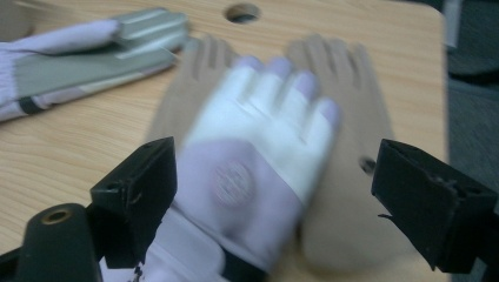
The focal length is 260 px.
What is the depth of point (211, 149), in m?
0.18
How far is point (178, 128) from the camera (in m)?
0.25
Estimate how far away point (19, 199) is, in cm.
22.0
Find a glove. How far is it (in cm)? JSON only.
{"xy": [72, 61], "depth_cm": 27.3}
